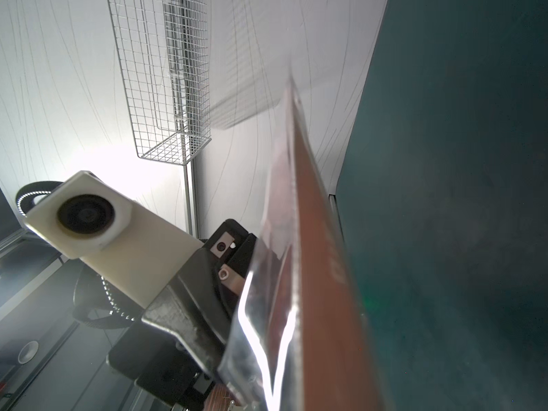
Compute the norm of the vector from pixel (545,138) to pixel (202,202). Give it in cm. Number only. 71.6
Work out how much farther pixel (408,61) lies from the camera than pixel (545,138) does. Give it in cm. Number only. 16.3
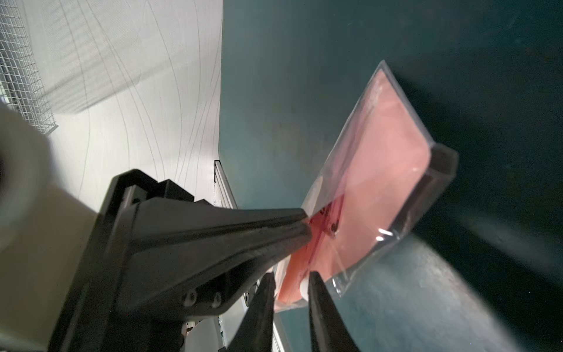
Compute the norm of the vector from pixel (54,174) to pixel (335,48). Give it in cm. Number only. 74.3
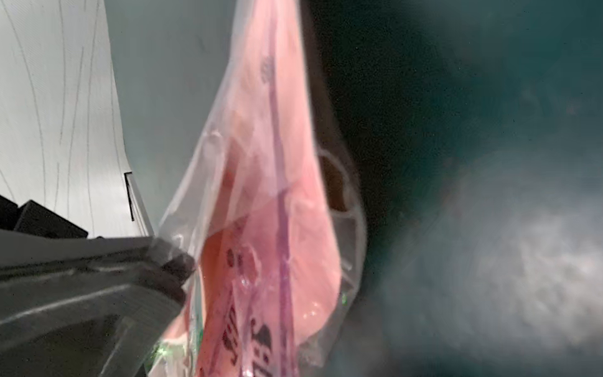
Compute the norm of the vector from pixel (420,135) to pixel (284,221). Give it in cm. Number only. 3.2
